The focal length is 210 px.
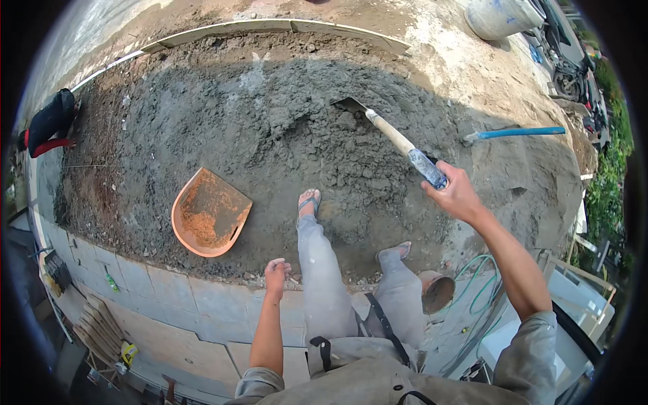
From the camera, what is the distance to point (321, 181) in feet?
3.655

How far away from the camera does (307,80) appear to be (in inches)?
35.07

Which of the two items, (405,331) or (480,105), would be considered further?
(480,105)

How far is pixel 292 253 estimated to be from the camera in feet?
3.832

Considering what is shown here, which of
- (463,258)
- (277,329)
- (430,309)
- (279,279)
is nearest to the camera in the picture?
(277,329)

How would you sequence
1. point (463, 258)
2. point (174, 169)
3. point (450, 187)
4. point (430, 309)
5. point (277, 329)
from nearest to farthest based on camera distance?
point (450, 187), point (277, 329), point (174, 169), point (430, 309), point (463, 258)

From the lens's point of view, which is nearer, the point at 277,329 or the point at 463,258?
the point at 277,329

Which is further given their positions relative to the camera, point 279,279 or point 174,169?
point 174,169

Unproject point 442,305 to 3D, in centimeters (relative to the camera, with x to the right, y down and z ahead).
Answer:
(82.2, 70.9, 114.6)

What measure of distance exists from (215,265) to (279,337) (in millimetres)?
907

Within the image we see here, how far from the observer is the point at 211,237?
1054 mm

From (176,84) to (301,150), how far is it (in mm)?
928

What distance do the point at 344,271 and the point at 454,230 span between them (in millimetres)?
844

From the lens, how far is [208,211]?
105.7 cm

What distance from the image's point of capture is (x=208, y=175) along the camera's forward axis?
100.5 cm

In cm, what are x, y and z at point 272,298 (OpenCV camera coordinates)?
(-13.9, 25.4, 50.2)

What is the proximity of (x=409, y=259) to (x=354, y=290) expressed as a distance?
40.7 centimetres

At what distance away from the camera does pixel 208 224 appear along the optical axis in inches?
41.80

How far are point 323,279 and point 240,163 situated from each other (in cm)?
77.9

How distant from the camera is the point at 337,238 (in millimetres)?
1168

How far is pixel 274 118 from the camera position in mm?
938

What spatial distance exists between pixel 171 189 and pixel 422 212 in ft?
5.135

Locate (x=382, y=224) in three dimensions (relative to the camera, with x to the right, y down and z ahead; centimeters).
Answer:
(35.3, 12.7, 121.5)
